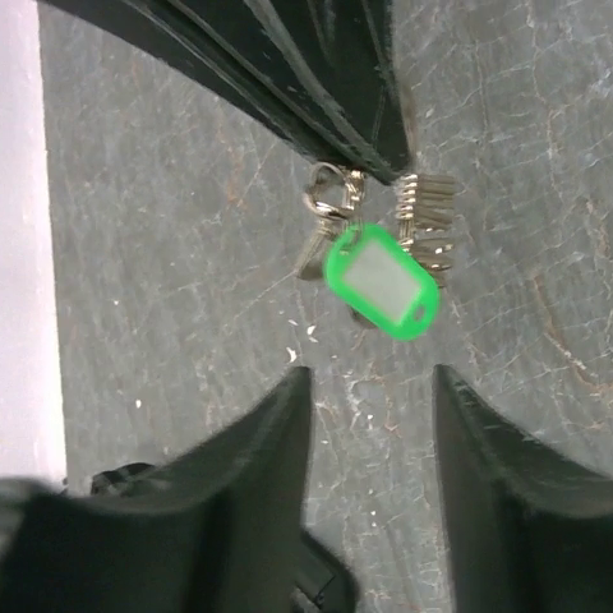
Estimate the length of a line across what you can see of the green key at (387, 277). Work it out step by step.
Real size ≈ 2.0 cm
Edge pixels: (355, 310), (410, 255)
Size in pixels = sqrt((410 - 355)^2 + (310 - 255)^2) = 78 px
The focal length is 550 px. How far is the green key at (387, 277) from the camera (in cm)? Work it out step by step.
Depth = focal length * real size / size in pixels = 550 * 2.0 / 78 = 14.1 cm
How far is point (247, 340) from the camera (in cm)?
41.2
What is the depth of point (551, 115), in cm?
27.6
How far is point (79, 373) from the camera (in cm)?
56.1
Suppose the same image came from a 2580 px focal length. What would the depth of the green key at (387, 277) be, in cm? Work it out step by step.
Depth = focal length * real size / size in pixels = 2580 * 2.0 / 78 = 66.2 cm
